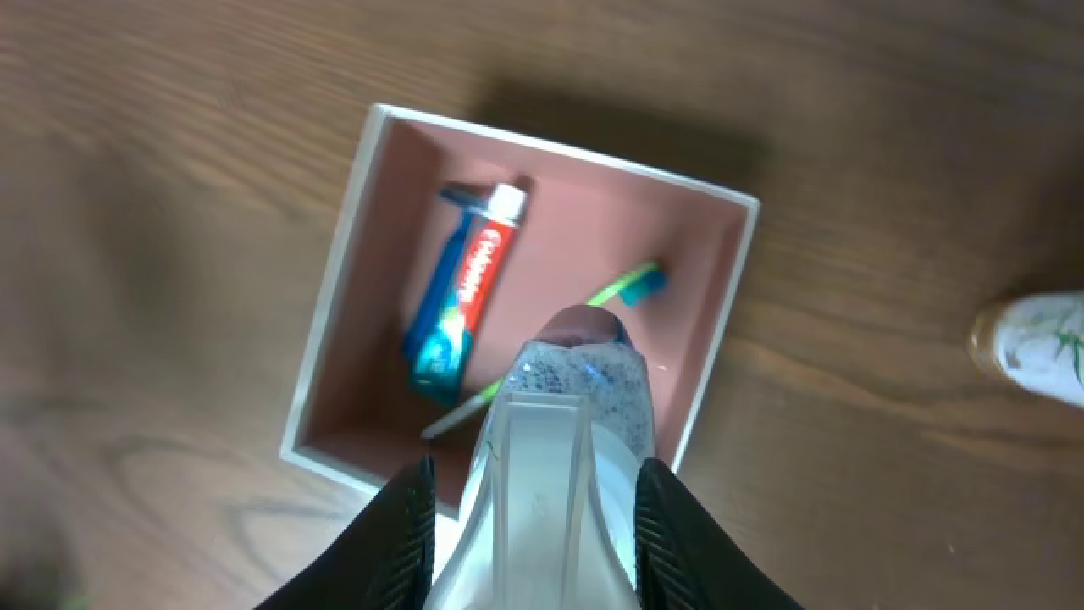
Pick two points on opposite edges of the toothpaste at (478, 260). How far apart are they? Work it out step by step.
Real size: about 14.2 cm
Opposite edges: (431, 395), (504, 186)
Apparent size = sqrt((504 - 431)^2 + (395 - 186)^2) = 221 px
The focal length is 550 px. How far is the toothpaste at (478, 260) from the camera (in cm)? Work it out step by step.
Depth = focal length * real size / apparent size = 550 * 14.2 / 221 = 35.3 cm
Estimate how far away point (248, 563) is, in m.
0.395
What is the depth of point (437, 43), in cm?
36.5
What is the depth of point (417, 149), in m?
0.318
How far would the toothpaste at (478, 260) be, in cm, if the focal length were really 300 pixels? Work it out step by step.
Depth = focal length * real size / apparent size = 300 * 14.2 / 221 = 19.3 cm
